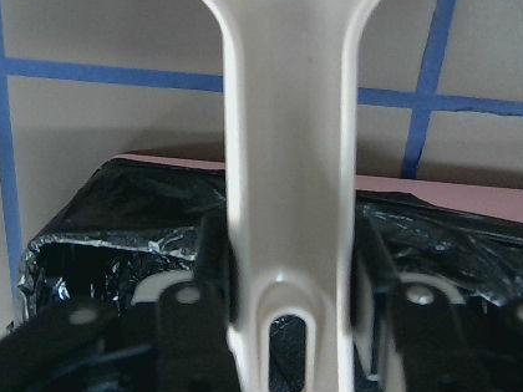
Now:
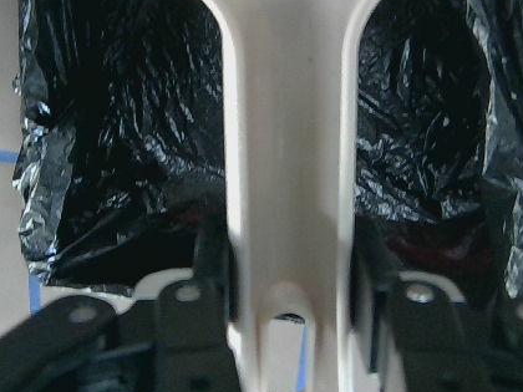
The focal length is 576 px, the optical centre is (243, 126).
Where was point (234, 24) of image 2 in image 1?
moved
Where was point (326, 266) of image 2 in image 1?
moved
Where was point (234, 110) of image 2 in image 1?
moved
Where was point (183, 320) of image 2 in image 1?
on the gripper
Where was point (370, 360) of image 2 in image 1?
on the gripper
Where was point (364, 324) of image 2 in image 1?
on the gripper
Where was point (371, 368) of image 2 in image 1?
on the gripper
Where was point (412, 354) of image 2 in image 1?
on the gripper
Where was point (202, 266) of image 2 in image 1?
on the gripper
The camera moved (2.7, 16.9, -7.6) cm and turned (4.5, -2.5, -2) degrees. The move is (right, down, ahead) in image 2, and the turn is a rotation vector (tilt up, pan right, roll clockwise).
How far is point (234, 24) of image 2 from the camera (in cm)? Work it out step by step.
Same point in image 1: it moved, so can't triangulate
Estimated depth ≈ 13.2 cm
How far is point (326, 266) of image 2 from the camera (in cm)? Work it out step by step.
Same point in image 1: it moved, so can't triangulate
Estimated depth ≈ 14.0 cm
